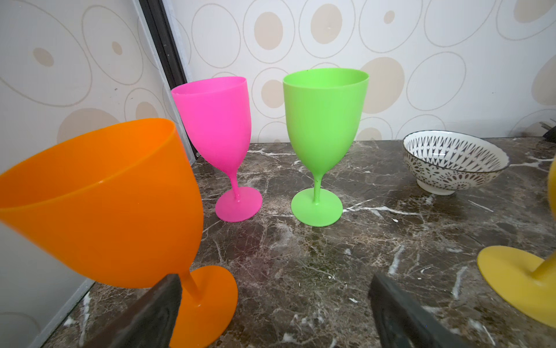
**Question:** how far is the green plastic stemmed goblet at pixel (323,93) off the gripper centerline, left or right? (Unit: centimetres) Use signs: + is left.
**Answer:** -4.0

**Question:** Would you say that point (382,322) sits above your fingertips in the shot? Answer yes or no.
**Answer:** no

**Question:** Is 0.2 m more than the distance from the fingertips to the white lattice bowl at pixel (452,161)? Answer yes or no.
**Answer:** no

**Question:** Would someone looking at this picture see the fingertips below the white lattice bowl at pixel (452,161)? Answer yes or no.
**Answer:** yes

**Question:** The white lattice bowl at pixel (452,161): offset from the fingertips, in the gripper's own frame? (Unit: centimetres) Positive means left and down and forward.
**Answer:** (-27.5, 3.2, 21.4)

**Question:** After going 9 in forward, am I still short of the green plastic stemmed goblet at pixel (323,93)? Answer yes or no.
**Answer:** no

